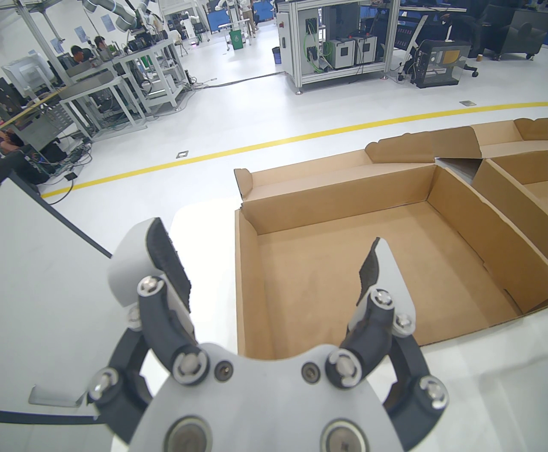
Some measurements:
the surface at (x=457, y=59)-to-surface at (x=67, y=110) depth gap (cm) = 64
the surface at (x=119, y=60) observed depth (cm) = 274
point-to-point distance the surface at (x=119, y=60)–the surface at (x=227, y=124) (cm) = 198
camera-to-surface at (x=317, y=329) distance (cm) = 24
the surface at (x=457, y=59) to the surface at (x=67, y=110) straight line (cm) = 533
real distance the surface at (x=317, y=329) to the surface at (x=146, y=87) (cm) = 421
distance camera to the surface at (x=146, y=87) (cm) = 312
the surface at (x=376, y=91) depth (from camera) (cm) = 246
